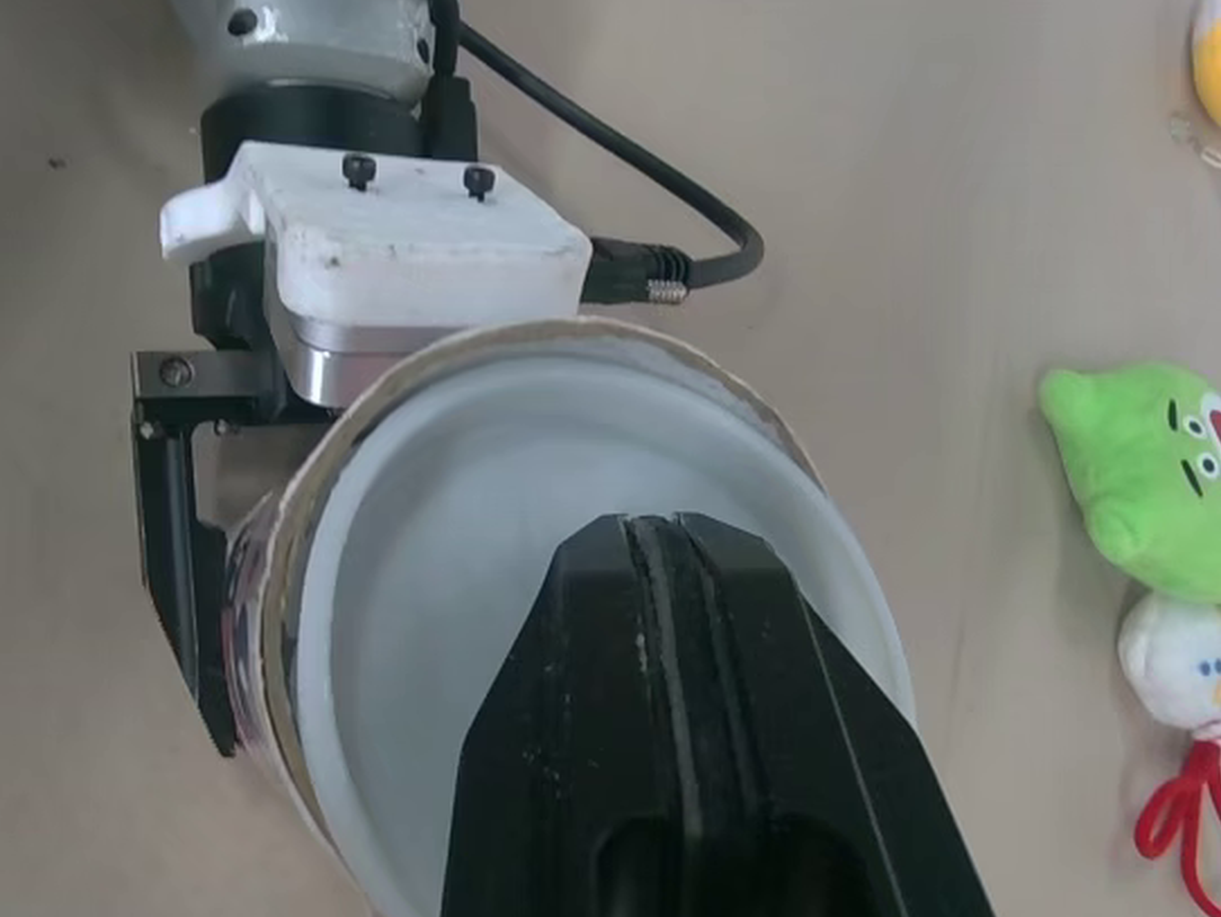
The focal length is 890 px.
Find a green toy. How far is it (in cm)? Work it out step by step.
Location: (1179, 510)
Edge pixels: (1124, 370), (1214, 603)
Apparent size = √((1214 − 1124)² + (603 − 370)²) = 250 px
Actual size ≈ 9.6 cm
Depth = focal length × actual size / apparent size = 890 × 9.6 / 250 = 34.2 cm
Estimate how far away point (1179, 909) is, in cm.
36.1
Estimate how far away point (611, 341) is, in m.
0.106
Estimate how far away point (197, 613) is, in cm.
19.0
